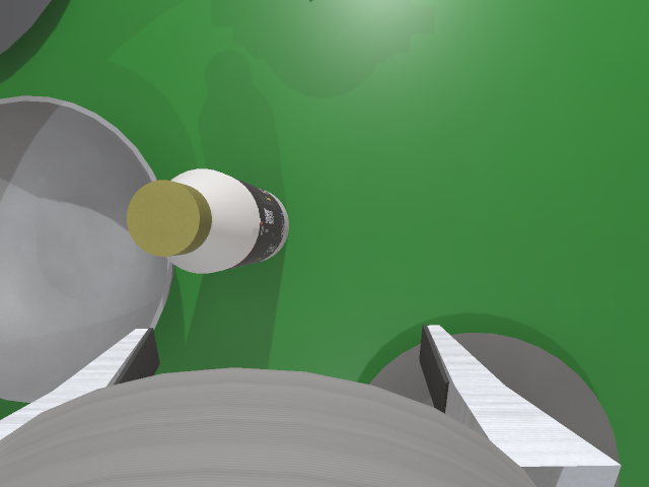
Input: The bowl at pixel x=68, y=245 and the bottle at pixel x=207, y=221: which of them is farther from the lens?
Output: bowl
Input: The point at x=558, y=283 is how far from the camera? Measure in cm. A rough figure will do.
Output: 28
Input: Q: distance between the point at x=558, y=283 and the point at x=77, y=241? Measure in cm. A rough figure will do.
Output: 33
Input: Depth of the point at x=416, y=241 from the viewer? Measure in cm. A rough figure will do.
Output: 29
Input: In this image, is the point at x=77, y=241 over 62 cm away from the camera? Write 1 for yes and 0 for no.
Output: 0
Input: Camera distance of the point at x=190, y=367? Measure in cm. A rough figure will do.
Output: 31
